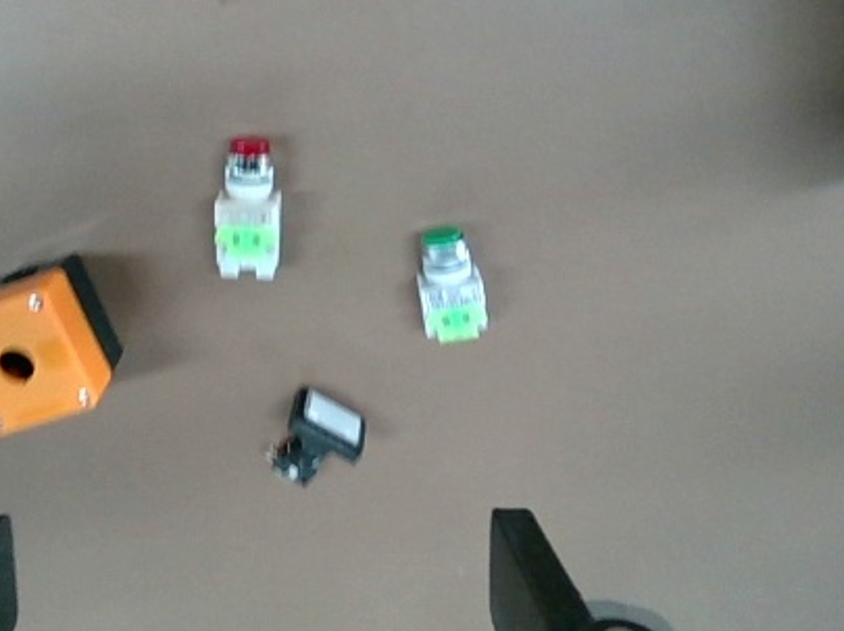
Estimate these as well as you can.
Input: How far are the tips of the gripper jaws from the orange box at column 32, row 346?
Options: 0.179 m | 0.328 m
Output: 0.328 m
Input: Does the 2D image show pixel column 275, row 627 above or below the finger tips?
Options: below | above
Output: below
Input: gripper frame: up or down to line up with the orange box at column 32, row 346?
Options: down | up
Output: down
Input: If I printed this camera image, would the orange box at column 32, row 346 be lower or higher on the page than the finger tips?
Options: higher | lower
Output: higher
